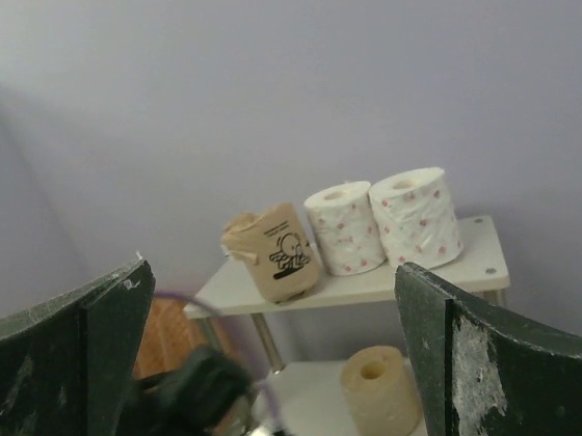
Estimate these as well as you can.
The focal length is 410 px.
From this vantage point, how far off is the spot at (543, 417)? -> Close to 0.061 m.
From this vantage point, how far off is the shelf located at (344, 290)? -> Close to 0.585 m.
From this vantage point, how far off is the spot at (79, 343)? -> Close to 0.098 m.
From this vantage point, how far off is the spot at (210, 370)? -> Close to 0.413 m.
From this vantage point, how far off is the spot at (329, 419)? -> Close to 0.738 m.
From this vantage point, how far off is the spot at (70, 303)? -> Close to 0.100 m.
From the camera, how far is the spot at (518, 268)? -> 0.726 m, roughly.
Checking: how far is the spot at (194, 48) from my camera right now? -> Somewhere near 0.747 m.
